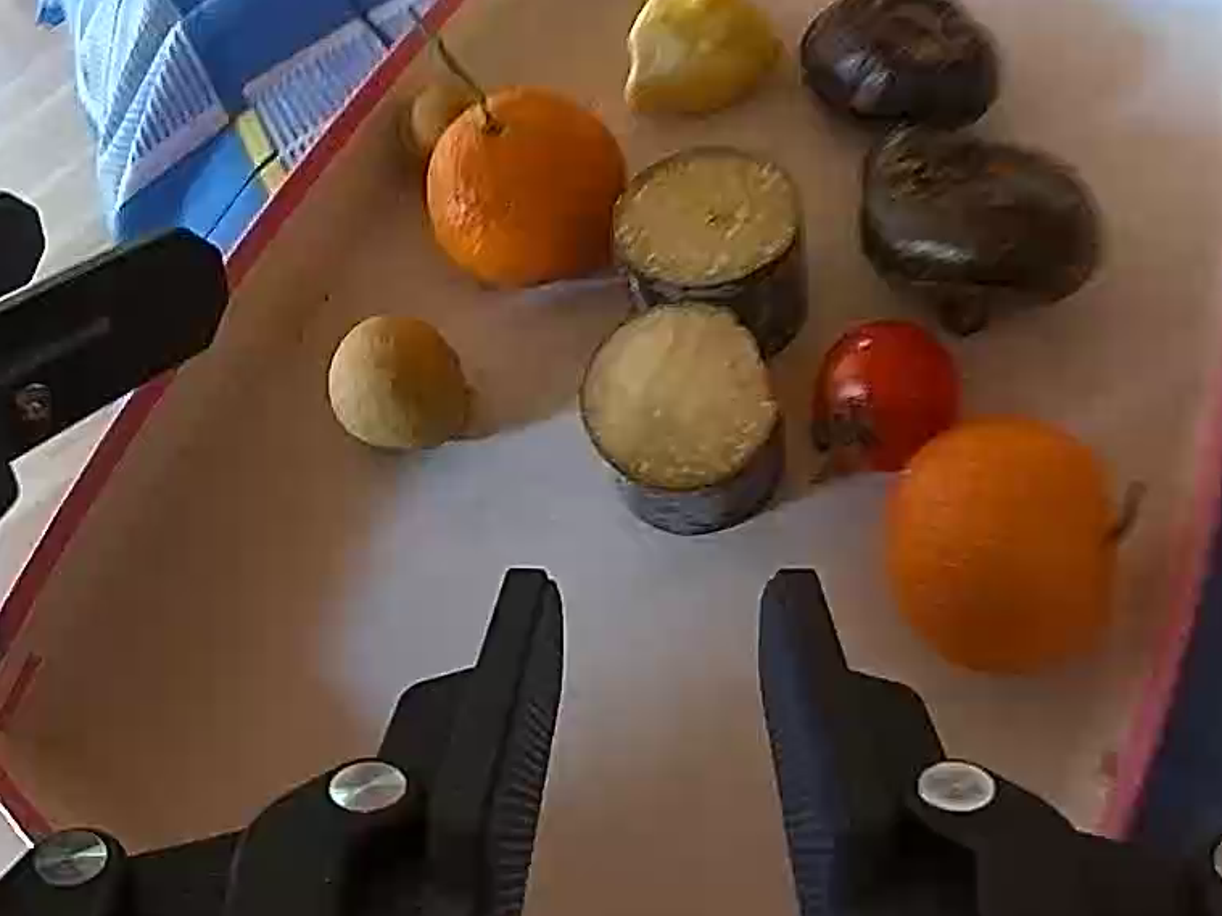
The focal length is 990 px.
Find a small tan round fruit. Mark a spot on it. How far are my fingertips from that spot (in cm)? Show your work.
Where the fingertips would meet: pixel (666, 607), depth ~ 12.9 cm
Small tan round fruit: pixel (398, 382), depth ~ 17.9 cm
Forward = object depth - fingertip depth = 17.9 - 12.9 = 5.0 cm
Right of the fingertips ~ -4.9 cm
Down from the fingertips ~ -2.8 cm
Straight-line distance = sqrt(forward**2 + right**2 + down**2) = sqrt(5.0**2 + (-4.9)**2 + (-2.8)**2) = 7.5 cm
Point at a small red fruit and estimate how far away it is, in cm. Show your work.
Location: (889, 375)
Edge pixels: (885, 321), (885, 470)
Span in the image = 470 - 321 = 149 px
Physical span ~ 2.5 cm
Depth = focal length * physical span / span in the image = 990 * 2.5 / 149 = 16.6 cm
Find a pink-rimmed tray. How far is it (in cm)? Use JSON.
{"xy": [237, 586], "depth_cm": 18.4}
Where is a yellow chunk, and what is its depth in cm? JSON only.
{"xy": [701, 41], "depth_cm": 21.4}
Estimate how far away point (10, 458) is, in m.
0.098
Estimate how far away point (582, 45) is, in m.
0.252
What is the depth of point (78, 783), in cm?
16.1
